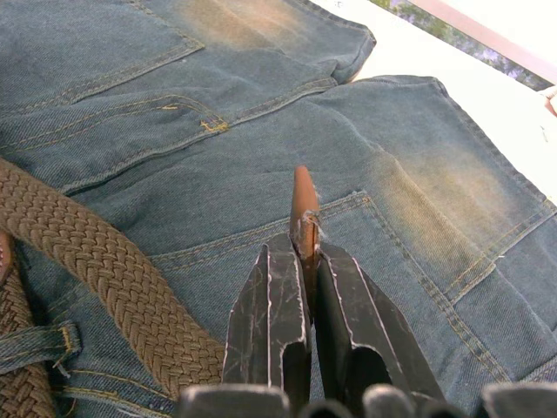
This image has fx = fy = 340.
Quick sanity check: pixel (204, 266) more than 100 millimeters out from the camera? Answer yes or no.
Yes
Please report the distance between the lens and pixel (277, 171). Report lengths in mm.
227
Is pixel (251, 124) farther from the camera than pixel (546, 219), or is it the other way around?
pixel (546, 219)
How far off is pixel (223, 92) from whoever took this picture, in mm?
250
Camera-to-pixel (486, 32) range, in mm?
592
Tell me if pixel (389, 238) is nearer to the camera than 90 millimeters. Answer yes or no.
No
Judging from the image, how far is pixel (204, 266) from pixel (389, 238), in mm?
126
